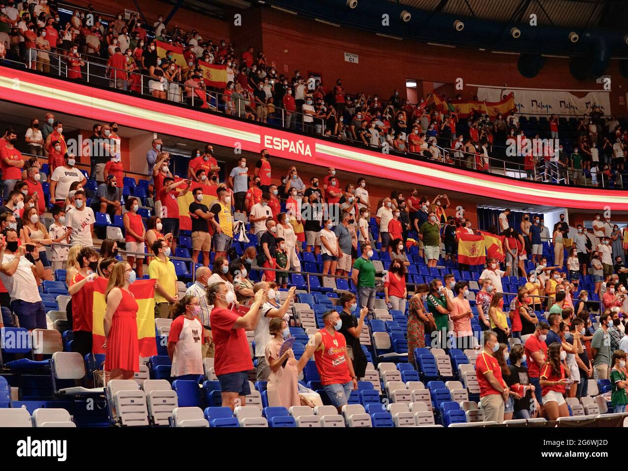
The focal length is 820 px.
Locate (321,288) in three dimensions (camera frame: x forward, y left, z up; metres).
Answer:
(13.58, -0.13, -0.88)

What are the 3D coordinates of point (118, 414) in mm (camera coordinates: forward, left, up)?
(6376, 1516, -1388)

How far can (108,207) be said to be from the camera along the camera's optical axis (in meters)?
12.4

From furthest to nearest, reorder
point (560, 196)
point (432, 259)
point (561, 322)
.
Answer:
1. point (560, 196)
2. point (432, 259)
3. point (561, 322)

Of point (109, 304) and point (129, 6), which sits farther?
point (129, 6)

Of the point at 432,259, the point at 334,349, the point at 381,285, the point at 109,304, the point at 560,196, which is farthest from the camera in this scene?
the point at 560,196

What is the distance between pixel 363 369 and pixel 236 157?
34.4 feet

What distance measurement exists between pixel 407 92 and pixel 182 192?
593 inches

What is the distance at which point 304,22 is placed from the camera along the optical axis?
77.7 feet

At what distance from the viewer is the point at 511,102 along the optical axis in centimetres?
2647

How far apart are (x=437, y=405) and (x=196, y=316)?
3085mm

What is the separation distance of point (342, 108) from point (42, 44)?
328 inches

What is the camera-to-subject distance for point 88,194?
1265cm

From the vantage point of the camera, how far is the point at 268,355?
24.8ft

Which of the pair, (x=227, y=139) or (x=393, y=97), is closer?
(x=227, y=139)

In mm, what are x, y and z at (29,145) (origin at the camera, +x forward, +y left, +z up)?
(15340, 5312, 1677)

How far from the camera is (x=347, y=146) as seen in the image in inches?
786

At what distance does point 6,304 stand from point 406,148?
14.9m

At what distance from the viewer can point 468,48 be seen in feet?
89.7

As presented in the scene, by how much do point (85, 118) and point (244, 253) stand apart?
645 cm

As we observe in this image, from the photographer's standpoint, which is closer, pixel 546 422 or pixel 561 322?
pixel 546 422

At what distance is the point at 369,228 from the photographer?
18.0 m

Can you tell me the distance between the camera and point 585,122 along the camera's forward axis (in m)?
26.2
